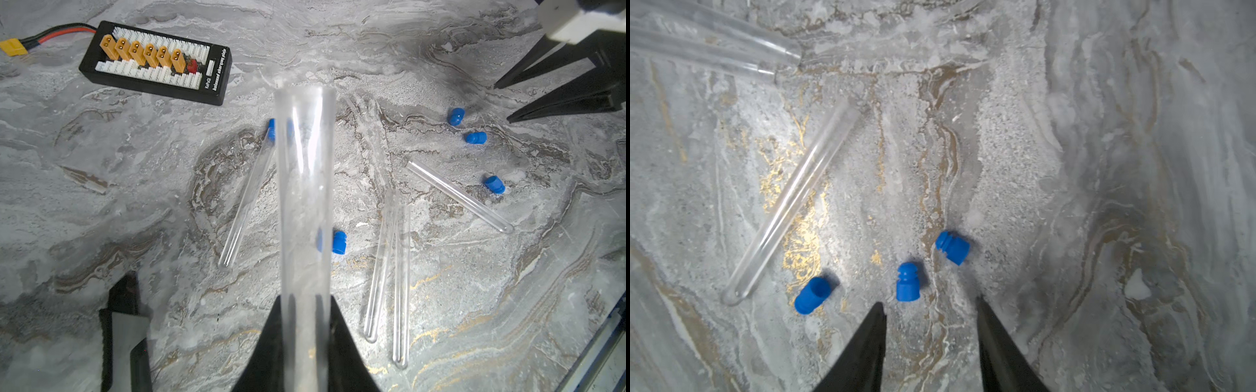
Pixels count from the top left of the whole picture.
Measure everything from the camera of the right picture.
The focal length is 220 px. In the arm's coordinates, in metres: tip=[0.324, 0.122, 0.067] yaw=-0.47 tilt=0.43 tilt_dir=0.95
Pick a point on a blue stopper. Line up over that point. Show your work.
Blue stopper: at (908, 282)
Spot straight below the gripper: (929, 264)
Gap right in the picture ≈ -0.014 m
Gap up in the picture ≈ -0.005 m
Picture right, in the arm's axes = (cos(yaw), sin(yaw)) = (cos(-0.47), sin(-0.47)) = (0.892, -0.453)
Picture up, in the arm's axes = (-sin(yaw), cos(yaw)) = (0.453, 0.892)
Move = gap right · picture right + gap up · picture up = -0.014 · (0.892, -0.453) + (-0.005) · (0.453, 0.892) = (-0.015, 0.002) m
New position = tip + move = (0.324, 0.122) + (-0.015, 0.002) = (0.309, 0.124) m
Length of the move = √((-0.015)² + 0.002²) = 0.015 m
Lined up before moving (within 0.02 m)? 0.015 < 0.02, so yes
